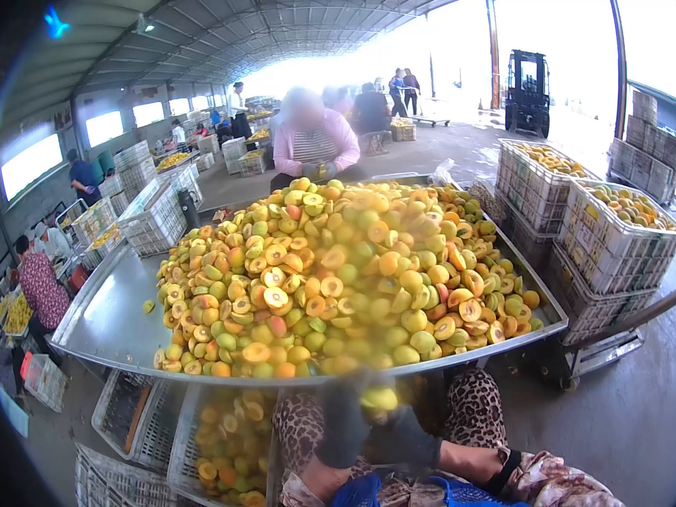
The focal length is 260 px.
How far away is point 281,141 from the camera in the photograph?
148.8 centimetres

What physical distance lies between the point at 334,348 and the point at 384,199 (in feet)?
1.598

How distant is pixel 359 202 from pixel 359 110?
318.1 cm

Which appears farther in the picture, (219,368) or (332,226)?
(332,226)

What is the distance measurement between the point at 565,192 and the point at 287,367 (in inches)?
45.99

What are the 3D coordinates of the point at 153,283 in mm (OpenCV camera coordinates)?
(-1172, 182, 1326)

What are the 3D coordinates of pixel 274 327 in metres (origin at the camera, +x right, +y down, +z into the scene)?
(-0.175, 0.197, 0.665)

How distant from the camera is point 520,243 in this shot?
0.995m

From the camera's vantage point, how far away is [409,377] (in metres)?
0.769

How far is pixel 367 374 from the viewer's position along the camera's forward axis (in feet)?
1.655

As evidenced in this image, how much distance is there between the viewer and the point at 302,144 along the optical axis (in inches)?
58.03

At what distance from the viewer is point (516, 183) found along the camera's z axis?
1003 millimetres

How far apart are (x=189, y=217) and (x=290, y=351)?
3.721 feet

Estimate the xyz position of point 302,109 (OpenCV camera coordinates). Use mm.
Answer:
(-242, -886, 1418)

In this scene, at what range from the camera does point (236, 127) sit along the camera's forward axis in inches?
172.54

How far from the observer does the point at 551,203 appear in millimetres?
755

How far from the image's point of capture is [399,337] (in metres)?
0.575

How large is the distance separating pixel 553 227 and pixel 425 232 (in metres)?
0.646

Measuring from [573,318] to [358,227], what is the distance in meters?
0.866
